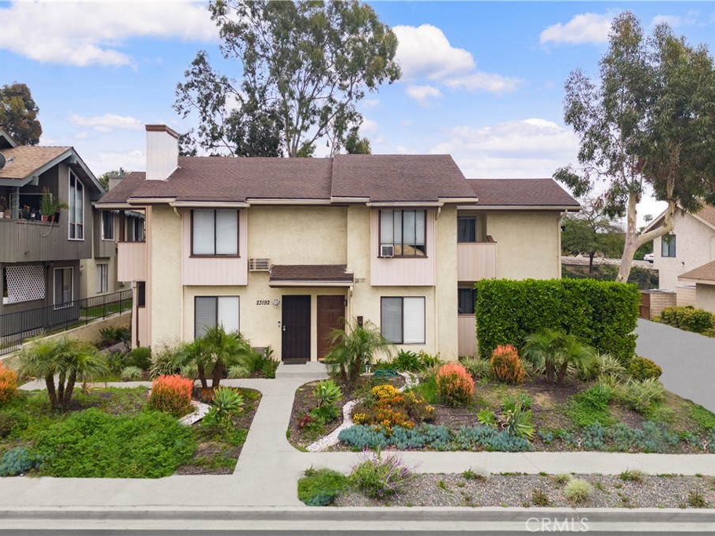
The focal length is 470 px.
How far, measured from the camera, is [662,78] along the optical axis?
2470cm

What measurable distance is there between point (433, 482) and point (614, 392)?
600 centimetres

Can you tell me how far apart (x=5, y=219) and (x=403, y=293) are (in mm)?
15406

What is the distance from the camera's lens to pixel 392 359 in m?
14.9

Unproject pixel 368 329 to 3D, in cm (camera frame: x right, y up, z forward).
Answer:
(35, -195, 1507)

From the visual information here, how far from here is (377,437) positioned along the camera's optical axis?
9503mm

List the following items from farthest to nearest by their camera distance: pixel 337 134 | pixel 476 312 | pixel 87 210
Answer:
pixel 337 134 → pixel 87 210 → pixel 476 312

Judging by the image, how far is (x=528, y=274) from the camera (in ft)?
57.9

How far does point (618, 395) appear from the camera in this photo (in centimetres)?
1134

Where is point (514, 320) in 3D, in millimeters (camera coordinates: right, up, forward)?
(4617, -1546, 13972)

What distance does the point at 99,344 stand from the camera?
18.8 m

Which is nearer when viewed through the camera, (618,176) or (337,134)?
(618,176)

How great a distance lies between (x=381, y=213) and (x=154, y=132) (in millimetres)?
8193

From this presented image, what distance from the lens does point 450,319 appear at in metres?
15.5

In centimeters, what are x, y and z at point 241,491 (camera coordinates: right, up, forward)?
(-187, -360, 761)

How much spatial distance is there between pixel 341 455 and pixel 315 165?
11.8 metres

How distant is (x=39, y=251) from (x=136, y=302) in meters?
6.58

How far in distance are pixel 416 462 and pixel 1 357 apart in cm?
1355

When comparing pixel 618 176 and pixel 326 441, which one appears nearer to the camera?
pixel 326 441

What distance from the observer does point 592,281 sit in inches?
548

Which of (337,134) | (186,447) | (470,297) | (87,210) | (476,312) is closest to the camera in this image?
(186,447)

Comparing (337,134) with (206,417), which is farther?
(337,134)

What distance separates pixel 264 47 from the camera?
33.0 m
